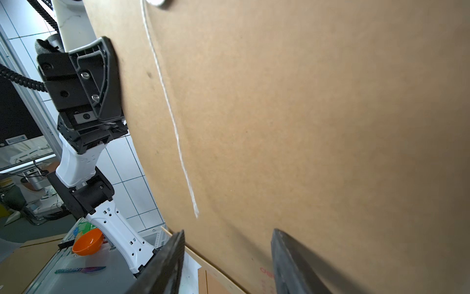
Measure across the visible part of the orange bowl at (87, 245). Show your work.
True size ~ 9.9 cm
Opposite edges: (82, 235), (94, 253)
Apparent size = sqrt((94 - 82)**2 + (253 - 235)**2) = 22 px
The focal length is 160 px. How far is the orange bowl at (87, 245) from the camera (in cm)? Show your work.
Distance from the camera = focal length * true size / apparent size = 160 * 9.9 / 22 = 72.0 cm
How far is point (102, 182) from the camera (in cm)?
42.9
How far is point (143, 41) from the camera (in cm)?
10.4
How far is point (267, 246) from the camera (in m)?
0.100
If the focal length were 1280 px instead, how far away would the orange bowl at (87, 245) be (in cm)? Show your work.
Distance from the camera = focal length * true size / apparent size = 1280 * 9.9 / 22 = 576.0 cm
